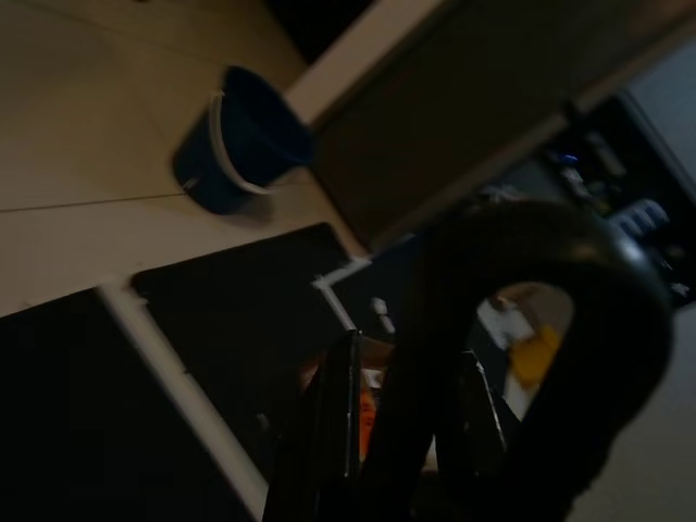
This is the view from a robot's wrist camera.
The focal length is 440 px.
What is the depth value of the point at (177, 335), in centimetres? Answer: About 86.3 cm.
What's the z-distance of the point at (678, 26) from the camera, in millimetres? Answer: It's roughly 1251 mm from the lens.
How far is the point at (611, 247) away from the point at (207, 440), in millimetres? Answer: The distance is about 858 mm.
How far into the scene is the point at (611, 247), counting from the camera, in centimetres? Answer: 6.3 cm, roughly.
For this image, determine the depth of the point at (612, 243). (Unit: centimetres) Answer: It's 7.1 cm away.
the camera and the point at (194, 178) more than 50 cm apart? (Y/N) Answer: Y
